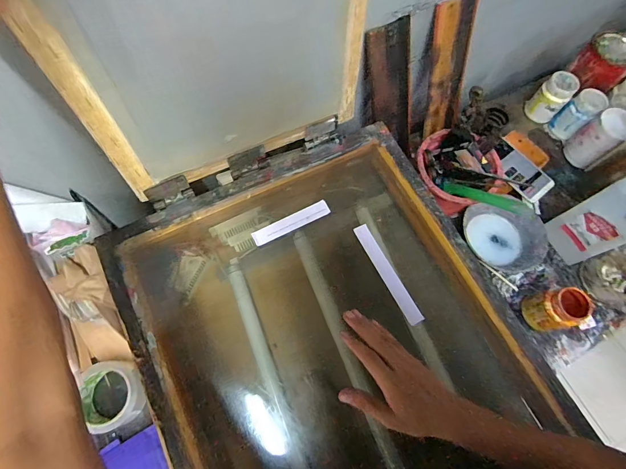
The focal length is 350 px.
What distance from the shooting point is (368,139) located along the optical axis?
612 millimetres

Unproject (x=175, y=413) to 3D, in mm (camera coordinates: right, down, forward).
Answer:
(-171, 223, 435)

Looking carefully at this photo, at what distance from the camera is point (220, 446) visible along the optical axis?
53.4 cm

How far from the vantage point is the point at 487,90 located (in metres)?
1.07

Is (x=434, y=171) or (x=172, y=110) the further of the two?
(x=434, y=171)

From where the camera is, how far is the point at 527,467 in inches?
15.55

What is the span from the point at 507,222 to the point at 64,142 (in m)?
0.79

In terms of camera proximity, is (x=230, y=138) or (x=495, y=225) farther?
(x=495, y=225)

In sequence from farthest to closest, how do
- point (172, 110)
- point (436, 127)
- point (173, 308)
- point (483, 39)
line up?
1. point (483, 39)
2. point (436, 127)
3. point (173, 308)
4. point (172, 110)

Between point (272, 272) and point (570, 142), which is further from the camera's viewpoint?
point (570, 142)

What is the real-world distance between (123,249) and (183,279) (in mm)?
122

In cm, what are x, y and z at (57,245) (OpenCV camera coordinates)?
(-42.3, 1.7, 57.9)

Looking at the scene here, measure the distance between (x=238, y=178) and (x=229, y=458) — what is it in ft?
1.42

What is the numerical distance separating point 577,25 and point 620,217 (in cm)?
66.0

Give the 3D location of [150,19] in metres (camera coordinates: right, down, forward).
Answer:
(-0.157, -0.208, 0.338)

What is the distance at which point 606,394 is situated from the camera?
1.47m

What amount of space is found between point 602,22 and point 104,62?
1.28m

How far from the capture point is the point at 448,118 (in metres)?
0.78

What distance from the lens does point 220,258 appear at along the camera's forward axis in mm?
654

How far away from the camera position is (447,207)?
63.3cm

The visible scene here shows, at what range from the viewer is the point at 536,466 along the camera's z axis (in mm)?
392

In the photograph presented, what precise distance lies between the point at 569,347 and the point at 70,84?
0.86 meters

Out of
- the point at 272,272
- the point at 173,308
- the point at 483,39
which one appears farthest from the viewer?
the point at 483,39
